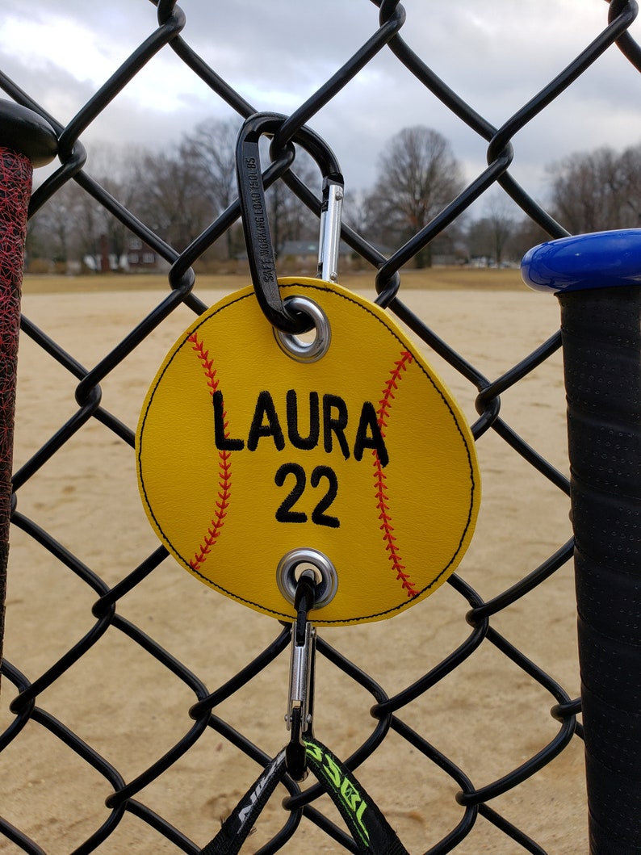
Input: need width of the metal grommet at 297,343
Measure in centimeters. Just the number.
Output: 1.8
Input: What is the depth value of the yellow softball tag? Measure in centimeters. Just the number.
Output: 30.6
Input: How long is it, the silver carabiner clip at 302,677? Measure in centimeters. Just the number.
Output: 5.9
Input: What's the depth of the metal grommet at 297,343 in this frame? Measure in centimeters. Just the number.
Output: 29.9
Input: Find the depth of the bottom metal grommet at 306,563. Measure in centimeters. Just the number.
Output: 32.0
